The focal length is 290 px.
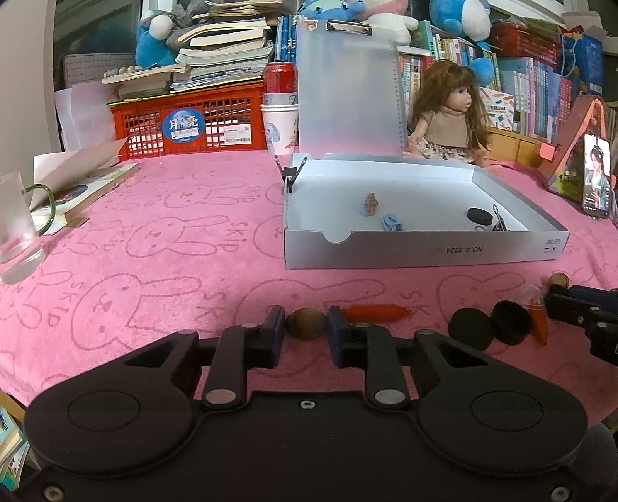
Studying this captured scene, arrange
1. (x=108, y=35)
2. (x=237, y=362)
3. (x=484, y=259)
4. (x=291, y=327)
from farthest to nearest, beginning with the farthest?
(x=108, y=35)
(x=484, y=259)
(x=291, y=327)
(x=237, y=362)

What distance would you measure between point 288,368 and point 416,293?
10.9cm

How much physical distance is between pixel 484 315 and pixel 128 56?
0.90 meters

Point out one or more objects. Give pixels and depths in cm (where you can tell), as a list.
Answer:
- red crate (185, 124): 56.6 cm
- brown round nut (306, 324): 16.4 cm
- glass mug (16, 232)

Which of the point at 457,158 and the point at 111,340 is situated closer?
the point at 111,340

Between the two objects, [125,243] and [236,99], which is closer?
[125,243]

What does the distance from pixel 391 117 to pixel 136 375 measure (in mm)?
601

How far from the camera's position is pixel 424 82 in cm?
49.6

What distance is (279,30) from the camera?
483 millimetres

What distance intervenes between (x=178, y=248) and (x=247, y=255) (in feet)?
0.22

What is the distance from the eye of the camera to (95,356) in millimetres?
139

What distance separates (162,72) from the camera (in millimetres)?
460

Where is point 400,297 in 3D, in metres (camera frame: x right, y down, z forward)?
(0.067, 0.039, 0.197)

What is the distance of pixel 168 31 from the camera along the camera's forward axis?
0.46m

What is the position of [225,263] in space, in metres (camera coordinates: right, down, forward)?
(-0.067, 0.017, 0.229)

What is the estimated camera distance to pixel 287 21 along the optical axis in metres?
0.47

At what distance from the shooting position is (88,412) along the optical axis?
42mm

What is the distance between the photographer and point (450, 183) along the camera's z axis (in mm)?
402
